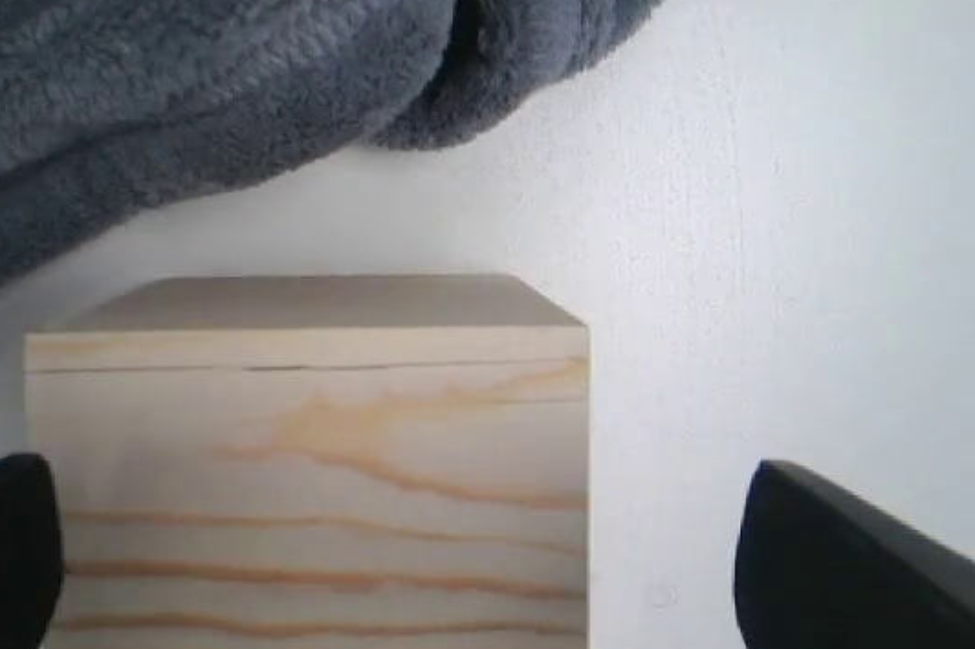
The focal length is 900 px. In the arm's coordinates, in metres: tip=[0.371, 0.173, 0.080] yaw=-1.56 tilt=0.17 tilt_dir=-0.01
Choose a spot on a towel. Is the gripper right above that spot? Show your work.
Towel: at (24, 83)
Spot straight below the gripper: (395, 532)
Gap right in the picture ≈ -0.063 m
Gap up in the picture ≈ 0.065 m
Picture right, in the arm's axes = (cos(yaw), sin(yaw)) = (cos(-1.56), sin(-1.56)) = (0.011, -1.000)
Picture up, in the arm's axes = (-sin(yaw), cos(yaw)) = (1.000, 0.011)
Move = gap right * picture right + gap up * picture up = -0.063 * (0.011, -1.000) + 0.065 * (1.000, 0.011) = (0.064, 0.064) m
Target = tip + move = (0.371, 0.173) + (0.064, 0.064) = (0.435, 0.237) m
Distance to move = sqrt(0.064^2 + 0.064^2) = 0.091 m
Lined up (within 0.02 m)? 0.091 >= 0.02, so no
